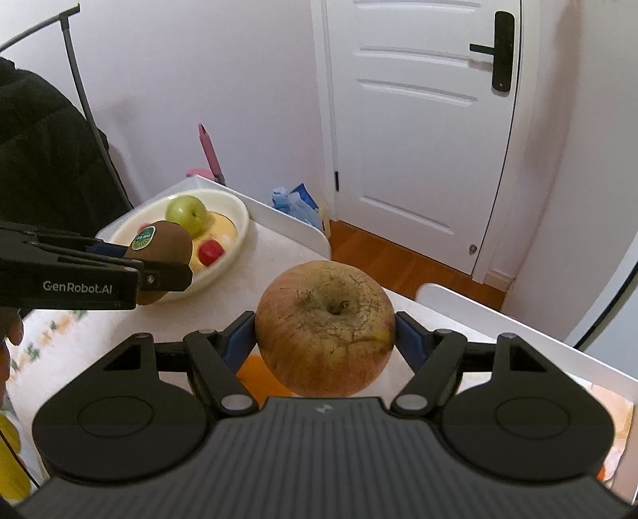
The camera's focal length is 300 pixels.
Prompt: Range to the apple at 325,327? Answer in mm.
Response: About 108 millimeters.

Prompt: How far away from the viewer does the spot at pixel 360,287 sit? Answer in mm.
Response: About 124 millimeters.

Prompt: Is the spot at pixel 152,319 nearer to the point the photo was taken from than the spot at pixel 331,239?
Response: Yes.

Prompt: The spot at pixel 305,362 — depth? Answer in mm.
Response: About 104 millimeters.

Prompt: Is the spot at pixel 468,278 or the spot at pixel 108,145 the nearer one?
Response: The spot at pixel 108,145.

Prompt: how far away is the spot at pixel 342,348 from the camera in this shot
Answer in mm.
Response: About 105 millimeters.

